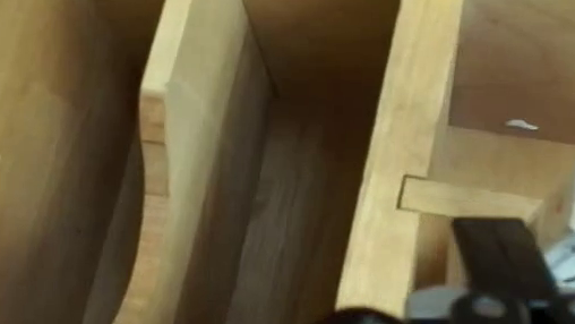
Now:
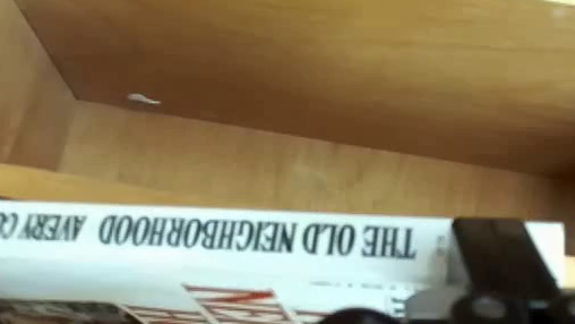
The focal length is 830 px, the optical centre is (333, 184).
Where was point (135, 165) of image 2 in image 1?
[508, 189]
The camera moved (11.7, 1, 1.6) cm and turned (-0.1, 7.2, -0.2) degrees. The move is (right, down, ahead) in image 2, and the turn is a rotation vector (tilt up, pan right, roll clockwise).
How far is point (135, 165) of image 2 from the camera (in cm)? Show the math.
Match in image 1: (508, 189)
Lens distortion: small
Corrected for the turn = (508, 189) rotated by (0.1, -7.2, 0.2) degrees = (401, 188)
Disparity in x = 401 - 135 = 266 px
Pixels from centre = 401 - 333 = 68 px
Depth = (focal length * move right - pixels from centre * move ahead) / disparity = (830 * 11.7 - 68 * 1.6) / 266 = (9711 - 108.8) / 266 = 9602.2 / 266 = 36.1 cm
